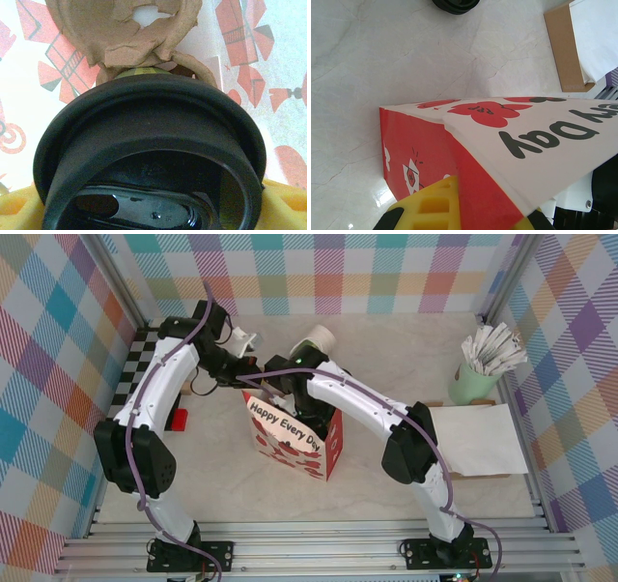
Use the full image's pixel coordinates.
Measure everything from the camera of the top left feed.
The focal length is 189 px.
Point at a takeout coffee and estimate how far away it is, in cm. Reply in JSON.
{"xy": [149, 129], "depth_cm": 5.7}
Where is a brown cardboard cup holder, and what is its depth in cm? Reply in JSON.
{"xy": [124, 28], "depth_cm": 15.1}
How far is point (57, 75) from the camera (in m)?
0.193
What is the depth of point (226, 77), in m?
0.187
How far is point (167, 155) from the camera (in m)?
0.072
